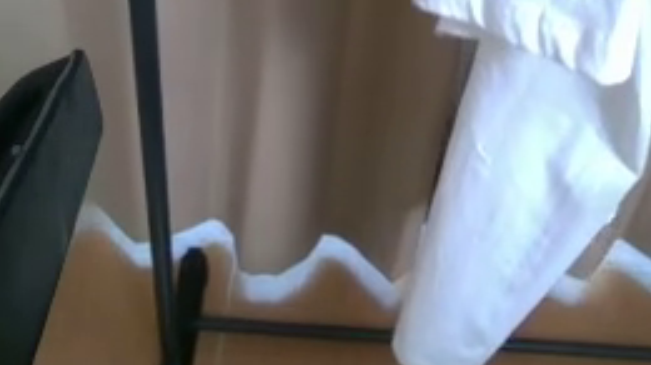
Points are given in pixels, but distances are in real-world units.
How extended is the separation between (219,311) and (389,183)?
0.313m

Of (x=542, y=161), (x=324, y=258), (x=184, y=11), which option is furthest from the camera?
(x=324, y=258)

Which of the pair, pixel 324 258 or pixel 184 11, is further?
pixel 324 258

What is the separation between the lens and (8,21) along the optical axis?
1032mm

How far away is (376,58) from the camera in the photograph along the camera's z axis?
100.1 cm

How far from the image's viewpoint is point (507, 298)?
2.202 feet

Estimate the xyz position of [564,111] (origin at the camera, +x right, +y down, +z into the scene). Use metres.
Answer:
(0.155, -0.047, 0.523)

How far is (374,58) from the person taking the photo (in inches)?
39.49

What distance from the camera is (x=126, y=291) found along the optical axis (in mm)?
1235

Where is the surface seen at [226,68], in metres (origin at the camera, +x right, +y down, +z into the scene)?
(-0.123, -0.145, 1.026)

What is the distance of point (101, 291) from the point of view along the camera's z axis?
4.053 feet

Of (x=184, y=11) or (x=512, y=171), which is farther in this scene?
(x=184, y=11)

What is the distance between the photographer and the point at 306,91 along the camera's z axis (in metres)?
1.018

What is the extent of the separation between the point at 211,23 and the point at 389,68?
224 millimetres

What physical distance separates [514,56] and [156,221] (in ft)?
1.645

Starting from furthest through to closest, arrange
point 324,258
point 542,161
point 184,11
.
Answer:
point 324,258
point 184,11
point 542,161

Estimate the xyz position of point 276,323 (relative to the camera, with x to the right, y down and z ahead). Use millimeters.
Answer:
(-68, 199, 1188)

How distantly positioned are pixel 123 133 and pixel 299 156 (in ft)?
0.807

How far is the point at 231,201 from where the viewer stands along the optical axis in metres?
1.186

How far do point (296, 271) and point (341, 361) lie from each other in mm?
167

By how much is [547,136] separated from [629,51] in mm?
160

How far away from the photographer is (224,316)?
1.207 metres

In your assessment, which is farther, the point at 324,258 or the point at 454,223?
the point at 324,258
